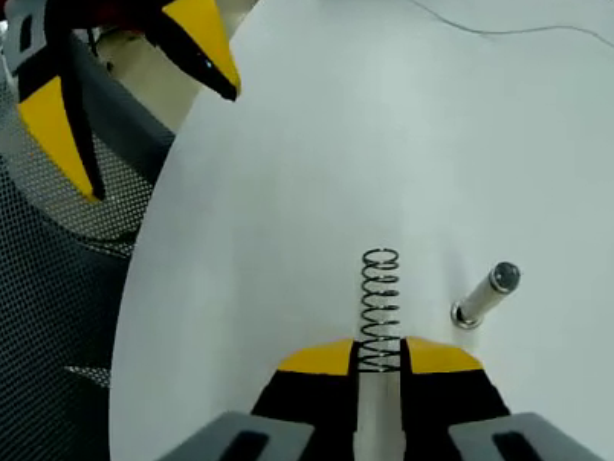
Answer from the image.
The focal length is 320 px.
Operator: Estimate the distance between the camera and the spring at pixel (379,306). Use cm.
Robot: 15.8
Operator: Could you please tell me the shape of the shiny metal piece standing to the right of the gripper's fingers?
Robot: It is a slim cylinder with a wider rim at its base.
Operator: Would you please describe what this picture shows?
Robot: A gripper with black and yellow fingers holds an item over a white table, with a small metallic cylindrical piece nearby, another black and yellow gripper at the upper left, and dark mesh beside the table.
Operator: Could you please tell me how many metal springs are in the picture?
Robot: Just one spring.
